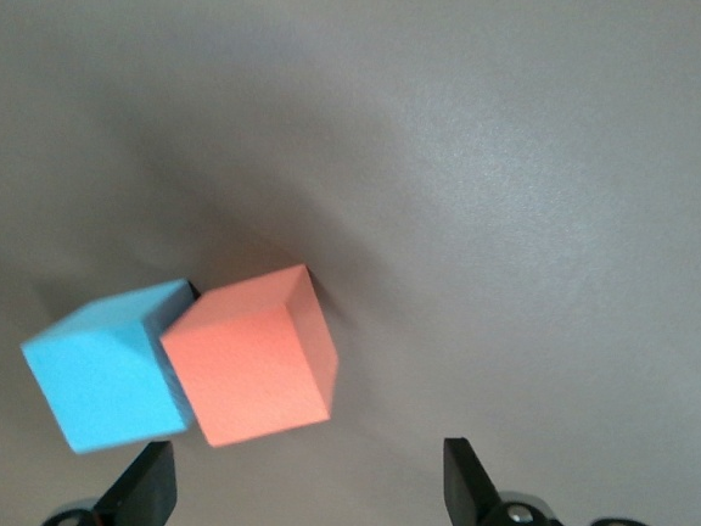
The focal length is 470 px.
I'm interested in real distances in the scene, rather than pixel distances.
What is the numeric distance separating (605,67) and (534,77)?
0.033 m

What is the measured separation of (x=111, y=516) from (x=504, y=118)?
224mm

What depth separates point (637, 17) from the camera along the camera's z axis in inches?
8.64

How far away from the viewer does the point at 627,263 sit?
24.9cm

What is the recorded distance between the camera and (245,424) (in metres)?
0.214

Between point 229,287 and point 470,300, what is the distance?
5.16 inches

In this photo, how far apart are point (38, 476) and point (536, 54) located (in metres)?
0.383

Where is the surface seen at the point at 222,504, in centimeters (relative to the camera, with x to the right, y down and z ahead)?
(-8.3, 15.7, 29.8)

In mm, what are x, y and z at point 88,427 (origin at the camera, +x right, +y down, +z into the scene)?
(-124, 78, 217)

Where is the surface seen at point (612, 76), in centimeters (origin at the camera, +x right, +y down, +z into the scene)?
(12.4, -8.9, 22.6)

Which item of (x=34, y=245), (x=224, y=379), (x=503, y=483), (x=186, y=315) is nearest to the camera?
(x=224, y=379)

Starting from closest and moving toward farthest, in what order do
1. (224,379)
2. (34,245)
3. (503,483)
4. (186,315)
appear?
(224,379)
(186,315)
(34,245)
(503,483)

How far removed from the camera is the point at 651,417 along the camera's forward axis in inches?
10.71

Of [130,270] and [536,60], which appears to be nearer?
[536,60]

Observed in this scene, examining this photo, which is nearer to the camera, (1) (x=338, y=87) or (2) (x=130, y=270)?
(1) (x=338, y=87)

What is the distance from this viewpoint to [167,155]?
24.1cm

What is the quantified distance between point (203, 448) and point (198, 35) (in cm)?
23.3

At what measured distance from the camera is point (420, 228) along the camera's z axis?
248 millimetres

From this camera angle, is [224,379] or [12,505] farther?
[12,505]

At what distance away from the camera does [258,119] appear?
0.236 meters

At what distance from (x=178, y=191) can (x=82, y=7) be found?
96 millimetres

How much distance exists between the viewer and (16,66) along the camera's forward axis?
0.232m

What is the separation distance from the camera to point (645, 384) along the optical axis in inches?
10.50
